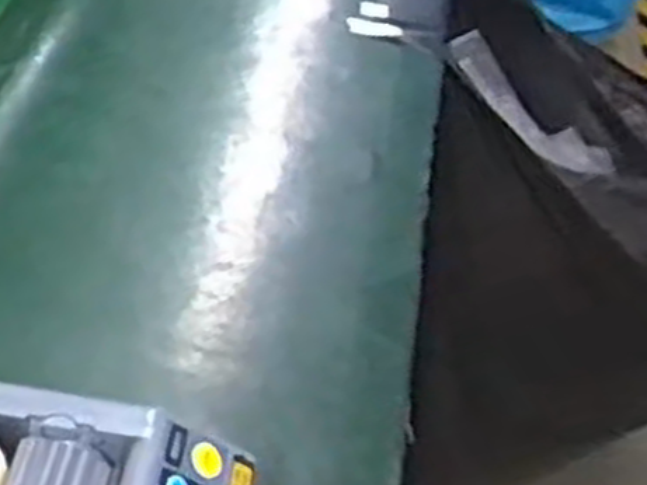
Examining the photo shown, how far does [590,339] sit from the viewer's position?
129.1 centimetres

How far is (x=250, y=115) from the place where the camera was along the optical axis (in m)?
0.922

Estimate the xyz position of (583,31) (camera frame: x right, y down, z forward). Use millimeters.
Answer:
(318, -263, 1443)

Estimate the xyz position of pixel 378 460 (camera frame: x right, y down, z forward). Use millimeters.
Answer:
(31, 129, 671)

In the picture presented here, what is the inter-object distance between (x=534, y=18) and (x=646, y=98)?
6.40 inches

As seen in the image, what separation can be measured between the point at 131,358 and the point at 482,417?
77.9 centimetres

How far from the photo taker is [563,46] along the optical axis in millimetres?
1345

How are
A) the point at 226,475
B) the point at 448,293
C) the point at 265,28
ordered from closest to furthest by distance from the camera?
the point at 226,475
the point at 265,28
the point at 448,293

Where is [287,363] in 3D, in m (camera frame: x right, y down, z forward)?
(-0.024, 0.079, 0.725)

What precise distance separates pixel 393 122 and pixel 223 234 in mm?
216

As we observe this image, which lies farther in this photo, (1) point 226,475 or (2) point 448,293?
(2) point 448,293

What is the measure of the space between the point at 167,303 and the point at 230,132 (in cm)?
19.8

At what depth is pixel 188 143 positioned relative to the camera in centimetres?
83.8

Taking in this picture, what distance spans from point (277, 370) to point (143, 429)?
0.230 metres

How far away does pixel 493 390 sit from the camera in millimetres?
1380

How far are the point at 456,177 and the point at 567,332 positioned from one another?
0.784 ft

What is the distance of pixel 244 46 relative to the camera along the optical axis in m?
0.976

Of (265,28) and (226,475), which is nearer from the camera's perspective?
(226,475)

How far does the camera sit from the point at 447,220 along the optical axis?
1.241m

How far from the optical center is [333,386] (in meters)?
0.713

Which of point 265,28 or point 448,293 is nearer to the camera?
point 265,28

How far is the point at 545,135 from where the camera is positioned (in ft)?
4.972

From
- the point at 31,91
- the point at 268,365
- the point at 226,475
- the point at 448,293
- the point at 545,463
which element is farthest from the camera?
the point at 545,463
